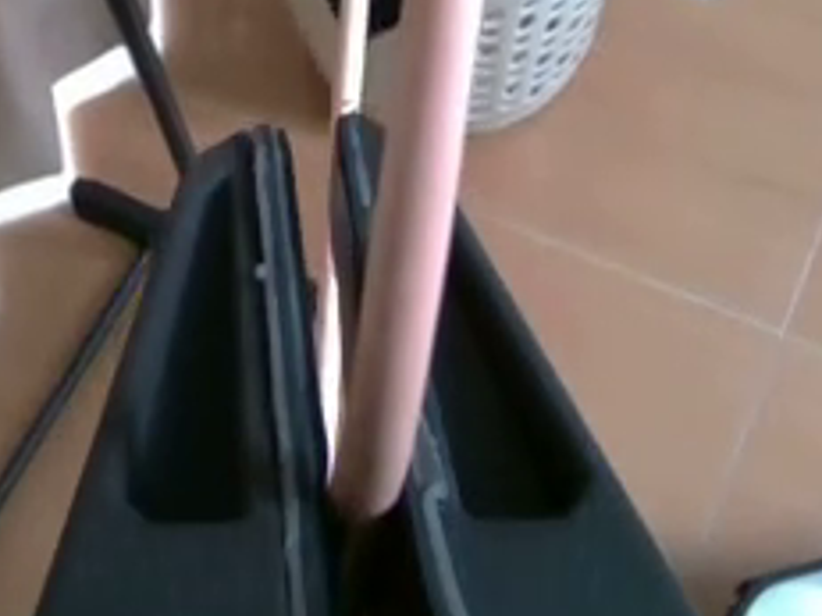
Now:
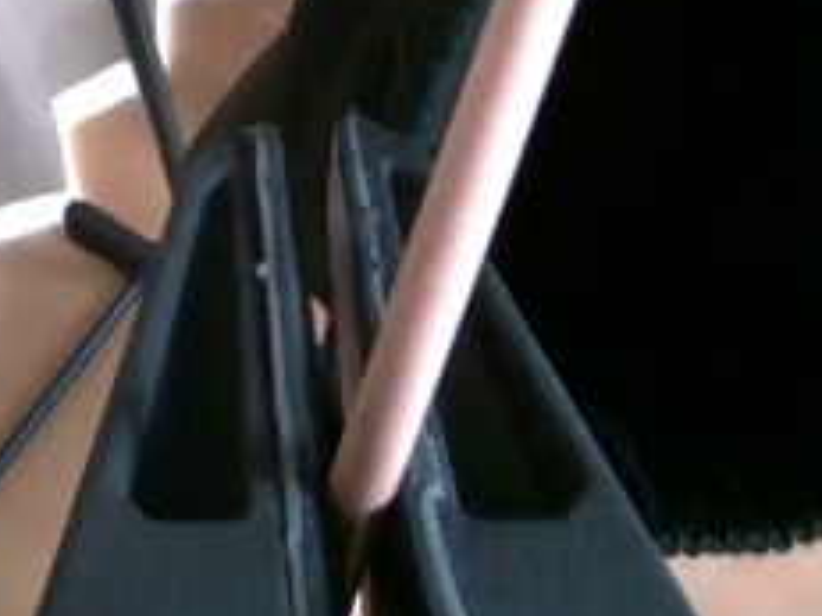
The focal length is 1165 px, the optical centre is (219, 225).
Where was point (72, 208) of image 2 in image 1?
[78, 186]
